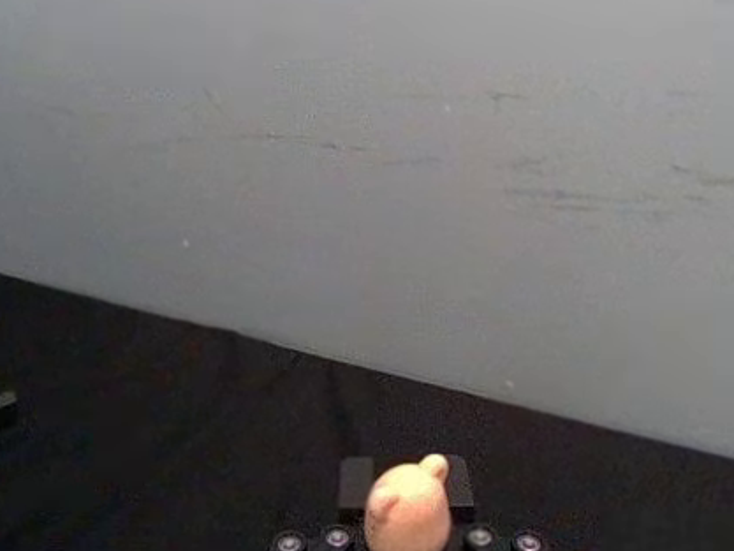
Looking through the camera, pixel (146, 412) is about 51.0 centimeters away.
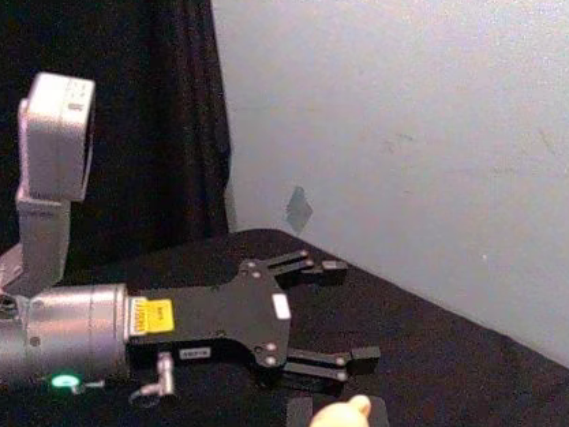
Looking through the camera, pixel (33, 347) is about 29.3 centimeters away.
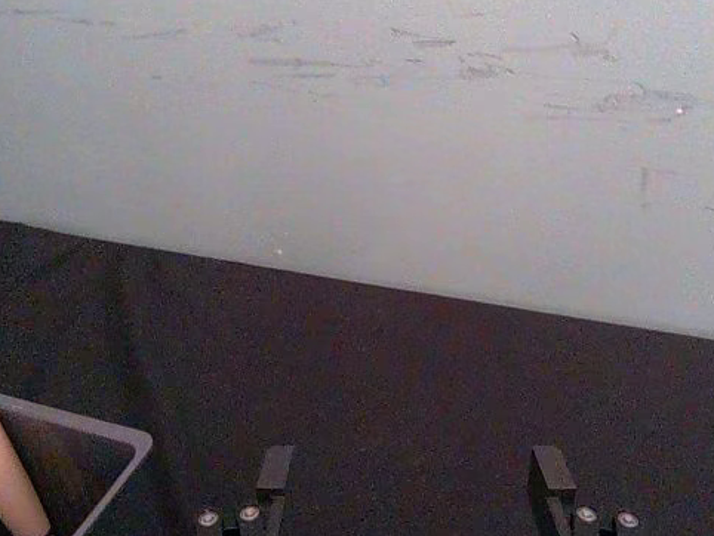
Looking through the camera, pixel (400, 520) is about 27.9 centimeters away.
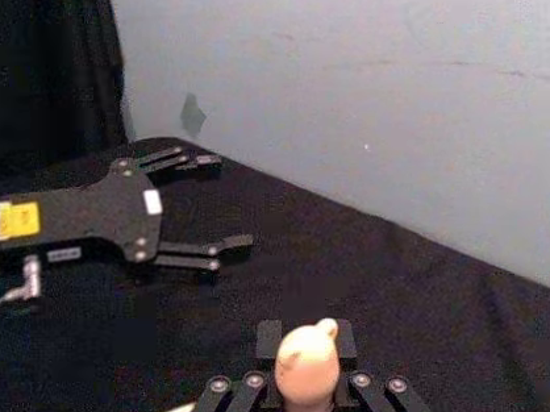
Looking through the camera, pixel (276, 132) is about 65.5 centimeters away.
